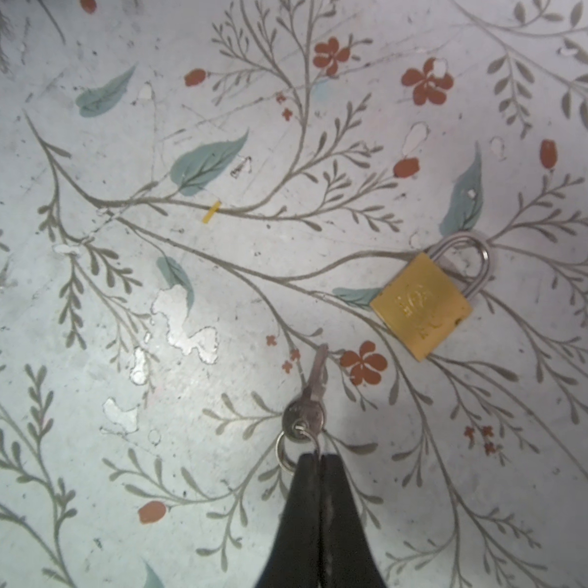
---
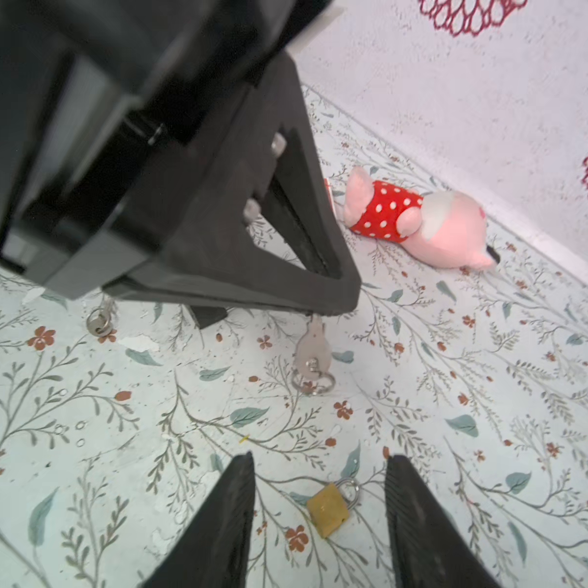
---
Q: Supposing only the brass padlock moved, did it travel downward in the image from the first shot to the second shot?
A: yes
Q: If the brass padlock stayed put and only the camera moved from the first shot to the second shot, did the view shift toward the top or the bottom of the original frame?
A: the top
